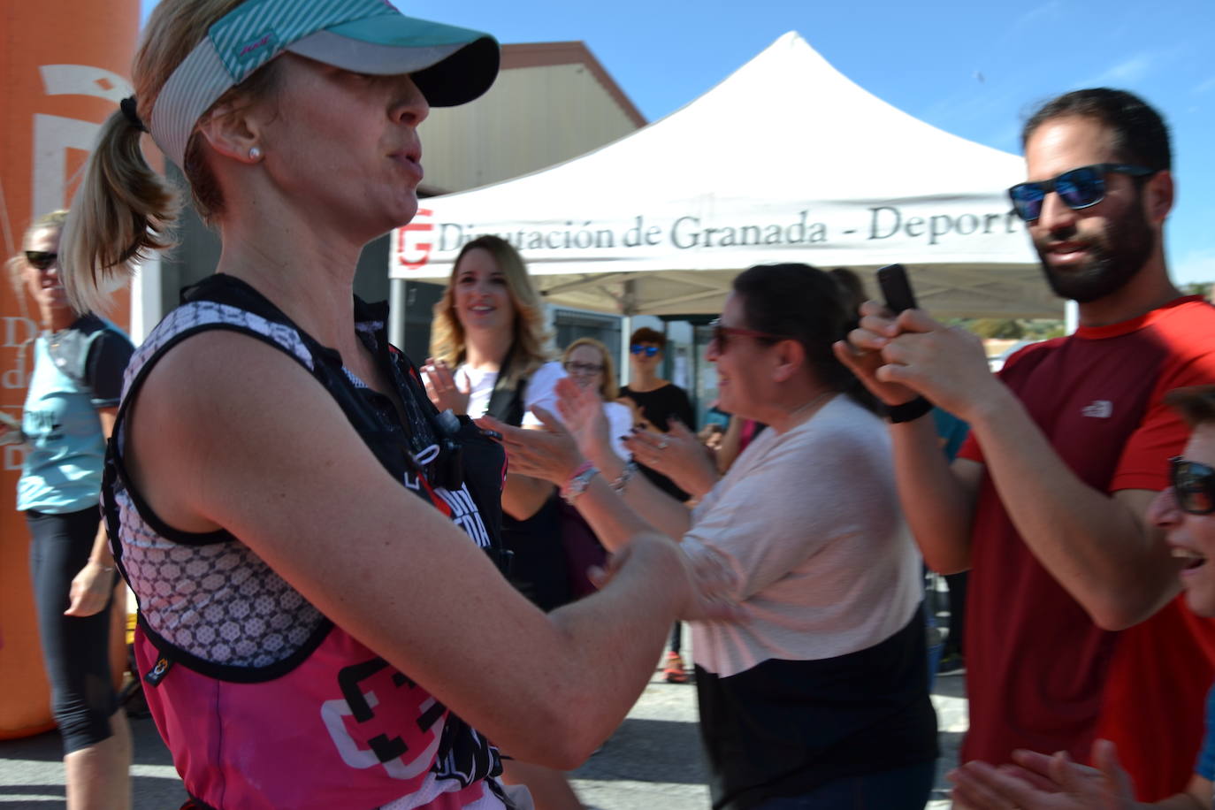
Input: Work out how far the person in background crowd at pixel x=502, y=389 is from the camera's viewpoint.
Options: 1.32 m | 3.54 m | 2.16 m
Output: 3.54 m
Input: Can you tell if the teal t-shirt at pixel x=68, y=416 is more than 7.8 m away from the camera?
Options: Yes | No
Output: No
Input: What's the spatial distance between the teal t-shirt at pixel x=68, y=416 and the surface at x=336, y=246?
Options: 8.03 m | 0.96 m | 3.96 m | 1.95 m
Output: 1.95 m
Input: How far off is the surface at x=336, y=246 from whoever took this picture?
Options: 0.92 m | 1.94 m
Output: 1.94 m
Input: the surface at x=839, y=611 or the surface at x=524, y=621 nearer to camera
Options: the surface at x=839, y=611 | the surface at x=524, y=621
Output: the surface at x=524, y=621
